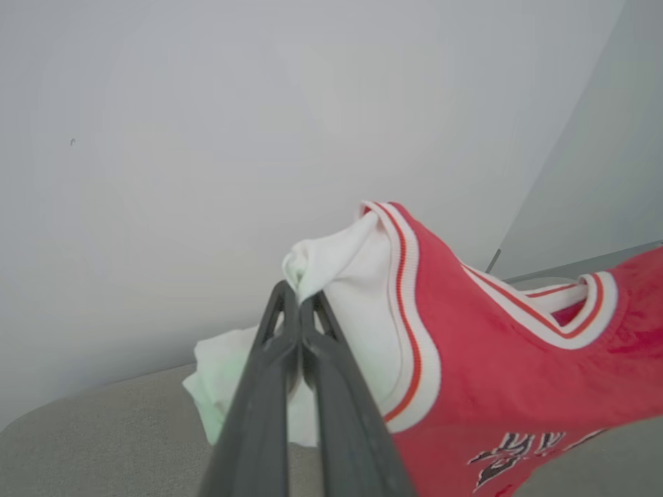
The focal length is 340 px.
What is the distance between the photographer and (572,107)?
0.563 meters

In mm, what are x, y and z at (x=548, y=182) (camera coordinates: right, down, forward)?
(408, -125, 667)

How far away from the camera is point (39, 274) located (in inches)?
17.94

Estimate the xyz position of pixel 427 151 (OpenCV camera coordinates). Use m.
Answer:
(0.147, -0.149, 0.531)

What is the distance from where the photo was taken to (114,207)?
1.411ft

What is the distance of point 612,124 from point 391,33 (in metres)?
0.472

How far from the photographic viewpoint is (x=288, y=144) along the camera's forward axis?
454 millimetres

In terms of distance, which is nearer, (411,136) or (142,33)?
(142,33)

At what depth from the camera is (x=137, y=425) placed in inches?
17.56

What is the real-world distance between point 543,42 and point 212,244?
55.2cm

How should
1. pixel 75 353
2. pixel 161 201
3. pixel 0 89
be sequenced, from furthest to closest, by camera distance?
pixel 75 353
pixel 161 201
pixel 0 89

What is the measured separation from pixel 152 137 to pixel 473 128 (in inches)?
17.96

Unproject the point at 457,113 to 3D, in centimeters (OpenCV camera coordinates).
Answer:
(18.2, -19.6, 50.3)

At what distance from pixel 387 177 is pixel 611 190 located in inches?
21.45

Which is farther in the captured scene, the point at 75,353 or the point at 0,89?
the point at 75,353

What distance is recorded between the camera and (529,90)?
0.516 m

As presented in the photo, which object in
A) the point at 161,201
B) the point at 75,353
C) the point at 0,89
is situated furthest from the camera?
the point at 75,353

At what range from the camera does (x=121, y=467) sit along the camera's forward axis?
407 mm

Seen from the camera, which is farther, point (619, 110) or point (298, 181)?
point (619, 110)

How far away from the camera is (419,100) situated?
0.471 metres

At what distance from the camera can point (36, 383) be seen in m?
0.553

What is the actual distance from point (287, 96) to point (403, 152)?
199mm
